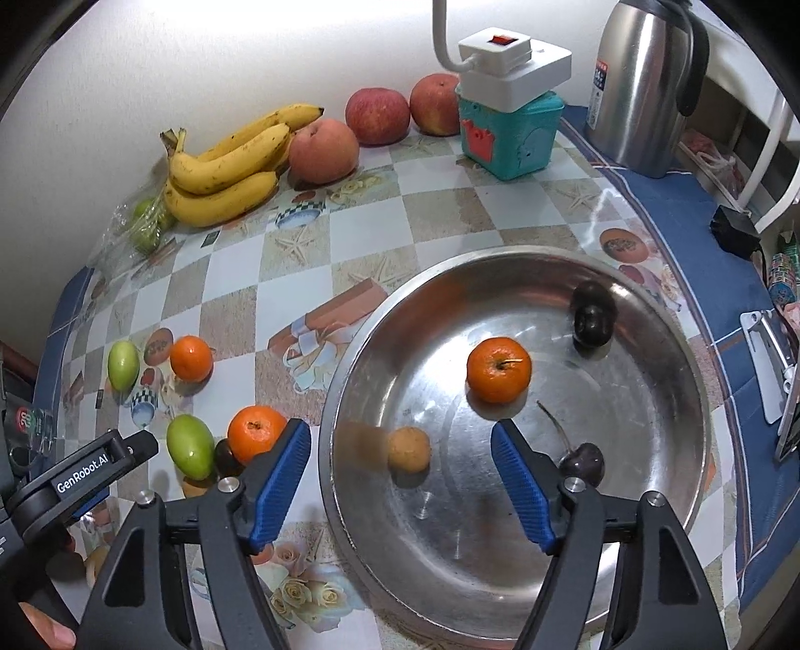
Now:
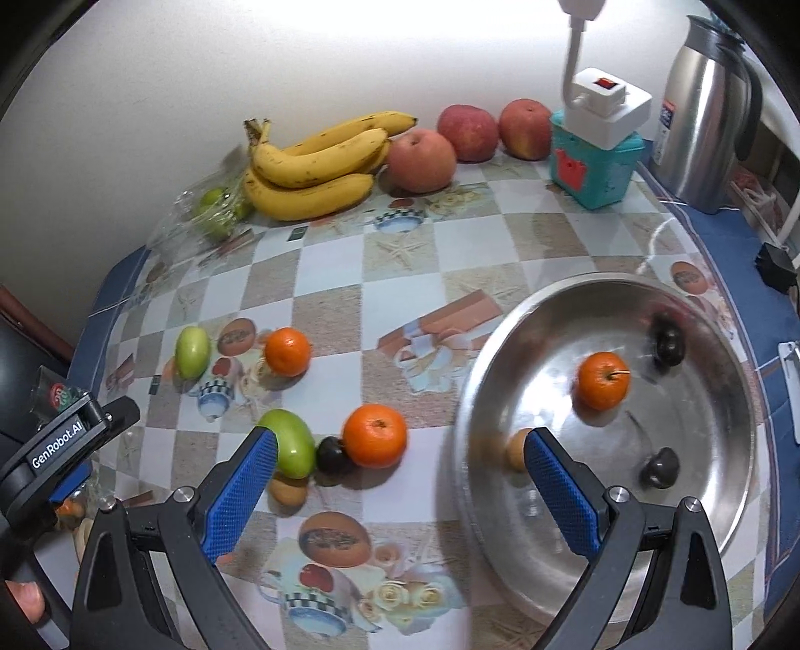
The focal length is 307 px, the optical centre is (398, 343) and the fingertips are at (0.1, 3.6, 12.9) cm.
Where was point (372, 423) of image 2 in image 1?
[248, 425]
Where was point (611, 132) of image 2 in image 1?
[514, 92]
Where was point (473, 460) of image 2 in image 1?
[343, 463]
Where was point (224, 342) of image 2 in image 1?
[149, 352]
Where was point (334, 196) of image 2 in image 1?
[240, 198]
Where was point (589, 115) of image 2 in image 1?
[485, 77]
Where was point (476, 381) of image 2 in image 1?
[341, 377]
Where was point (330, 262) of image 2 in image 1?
[234, 265]
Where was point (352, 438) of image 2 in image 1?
[234, 441]
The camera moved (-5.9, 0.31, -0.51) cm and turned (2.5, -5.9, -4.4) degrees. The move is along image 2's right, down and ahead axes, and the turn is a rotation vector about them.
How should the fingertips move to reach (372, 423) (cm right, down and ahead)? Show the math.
In image 1: (248, 425)
Lens distortion: too large to triangulate
Depth ≈ 16.9 cm
Right of the camera = (x − centre x) × depth ÷ focal length = (372 − 398) × 16.9 ÷ 307 = -1.4 cm
Down from the camera = (y − centre y) × depth ÷ focal length = (423 − 343) × 16.9 ÷ 307 = 4.4 cm
From the fingertips = (right, down, depth) − fingertips = (-1.4, 4.4, 16.9) − (0.1, 3.6, 12.9) = (-1.5, 0.8, 4.0) cm
Would the fingertips close on that exact spot? no
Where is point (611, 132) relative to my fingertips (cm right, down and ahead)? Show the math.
In image 1: (514, 92)
Lens distortion: too large to triangulate
Depth ≈ 15.2 cm
Right of the camera ≈ 16.7 cm
Down from the camera ≈ -16.5 cm
From the fingertips = (right, down, depth) − fingertips = (16.7, -16.5, 15.2) − (0.1, 3.6, 12.9) = (16.6, -20.1, 2.3) cm
Would the fingertips close on that exact spot? no
